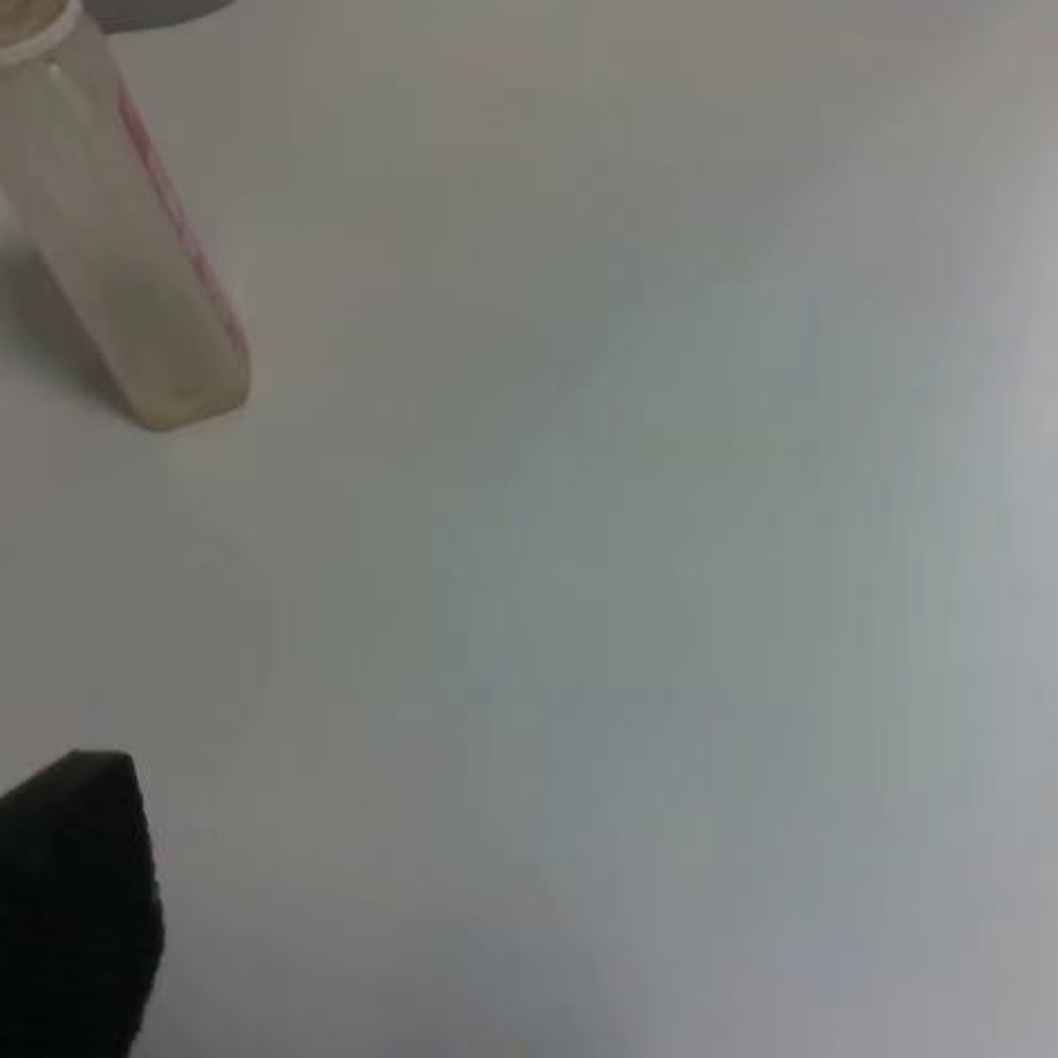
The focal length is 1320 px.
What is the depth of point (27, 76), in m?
0.334
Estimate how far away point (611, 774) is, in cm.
35.8
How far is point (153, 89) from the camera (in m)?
0.560
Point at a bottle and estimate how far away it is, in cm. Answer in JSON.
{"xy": [65, 142], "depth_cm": 35.1}
